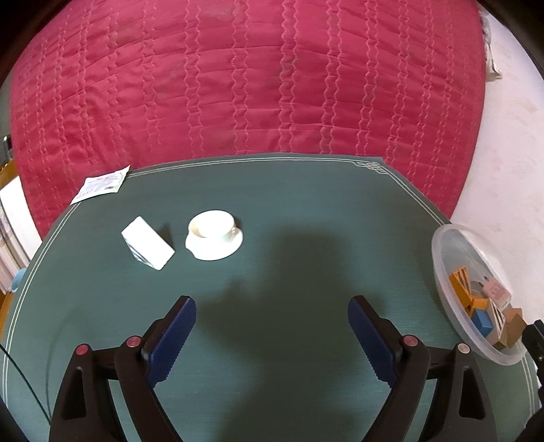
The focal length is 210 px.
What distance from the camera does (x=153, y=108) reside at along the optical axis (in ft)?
1.113

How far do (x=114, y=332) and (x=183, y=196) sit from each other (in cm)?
23.2

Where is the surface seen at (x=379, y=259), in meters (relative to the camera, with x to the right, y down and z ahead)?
(0.127, 0.025, 0.225)

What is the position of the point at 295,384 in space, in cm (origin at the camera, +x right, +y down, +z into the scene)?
(1.7, 10.9, 12.7)

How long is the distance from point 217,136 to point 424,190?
657mm

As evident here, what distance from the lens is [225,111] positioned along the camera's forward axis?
0.381 m

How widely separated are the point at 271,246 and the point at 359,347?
142 millimetres

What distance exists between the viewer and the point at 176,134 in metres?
0.390

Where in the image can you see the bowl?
(445, 258)

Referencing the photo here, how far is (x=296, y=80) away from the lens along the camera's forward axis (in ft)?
1.159

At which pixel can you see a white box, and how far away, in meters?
[148,243], 0.200 meters

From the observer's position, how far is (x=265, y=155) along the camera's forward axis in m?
0.442

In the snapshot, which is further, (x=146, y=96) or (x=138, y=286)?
(x=146, y=96)

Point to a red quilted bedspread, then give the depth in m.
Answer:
(238,85), 0.348 m

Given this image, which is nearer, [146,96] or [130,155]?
[146,96]

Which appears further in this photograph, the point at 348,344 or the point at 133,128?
the point at 133,128

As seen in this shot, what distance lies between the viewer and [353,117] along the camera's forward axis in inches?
16.42

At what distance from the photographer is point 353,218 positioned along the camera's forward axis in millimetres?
284

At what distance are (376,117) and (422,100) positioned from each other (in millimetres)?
179

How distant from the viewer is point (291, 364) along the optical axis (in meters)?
0.140

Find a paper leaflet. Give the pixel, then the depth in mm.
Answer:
(102,184), 344 mm

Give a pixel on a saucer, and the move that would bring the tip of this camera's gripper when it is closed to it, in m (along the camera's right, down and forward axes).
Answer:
(213, 250), offset (-0.063, -0.022, 0.086)
